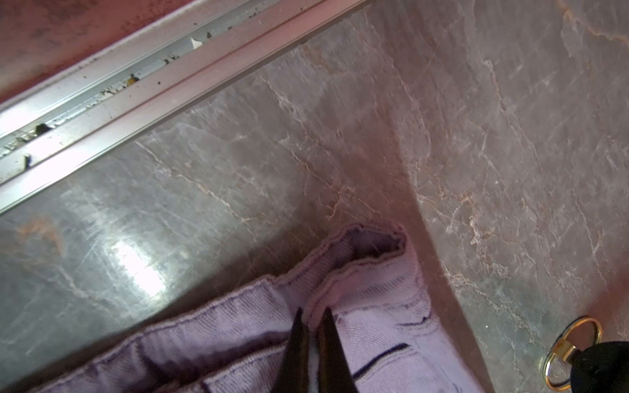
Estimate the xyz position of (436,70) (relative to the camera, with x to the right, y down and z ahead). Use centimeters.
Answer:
(7.3, -6.8, 13.0)

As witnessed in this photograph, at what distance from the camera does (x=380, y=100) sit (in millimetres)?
125

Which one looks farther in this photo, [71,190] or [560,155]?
[560,155]

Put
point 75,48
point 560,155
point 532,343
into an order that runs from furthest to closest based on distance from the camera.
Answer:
1. point 532,343
2. point 560,155
3. point 75,48

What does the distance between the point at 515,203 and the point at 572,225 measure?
0.07m

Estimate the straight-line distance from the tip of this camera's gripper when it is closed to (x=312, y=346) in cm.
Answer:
1.6

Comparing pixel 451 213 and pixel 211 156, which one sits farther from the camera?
pixel 451 213

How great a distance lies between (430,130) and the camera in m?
0.14

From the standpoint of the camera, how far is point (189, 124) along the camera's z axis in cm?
10.5

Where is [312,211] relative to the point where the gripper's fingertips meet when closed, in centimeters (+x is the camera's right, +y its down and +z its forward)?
(0.1, -4.2, 3.3)

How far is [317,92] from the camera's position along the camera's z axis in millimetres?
116

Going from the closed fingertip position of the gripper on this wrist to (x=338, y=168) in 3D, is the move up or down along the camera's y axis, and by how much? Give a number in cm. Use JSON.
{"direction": "up", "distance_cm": 6.5}

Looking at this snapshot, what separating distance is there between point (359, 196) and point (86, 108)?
0.17 m

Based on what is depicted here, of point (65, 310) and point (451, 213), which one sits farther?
point (451, 213)

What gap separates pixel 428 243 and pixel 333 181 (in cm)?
8.1

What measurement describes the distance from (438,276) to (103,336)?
0.667 feet

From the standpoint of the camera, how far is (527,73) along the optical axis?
0.14 meters

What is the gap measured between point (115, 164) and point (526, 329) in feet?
1.04

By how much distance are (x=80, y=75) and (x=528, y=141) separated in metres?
0.29

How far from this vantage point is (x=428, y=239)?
0.15 m

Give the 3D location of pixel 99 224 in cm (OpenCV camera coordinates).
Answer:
(-10.1, 1.3, 10.4)

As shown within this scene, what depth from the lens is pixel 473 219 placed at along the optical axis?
0.514 ft

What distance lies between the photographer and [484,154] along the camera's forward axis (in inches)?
5.84

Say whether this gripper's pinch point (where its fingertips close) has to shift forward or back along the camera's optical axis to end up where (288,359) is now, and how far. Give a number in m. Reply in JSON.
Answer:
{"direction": "back", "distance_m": 0.027}

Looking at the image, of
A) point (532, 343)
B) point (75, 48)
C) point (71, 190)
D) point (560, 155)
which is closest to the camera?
point (71, 190)

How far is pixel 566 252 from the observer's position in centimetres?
18.7

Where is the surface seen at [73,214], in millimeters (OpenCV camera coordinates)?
(-109, 8, 101)
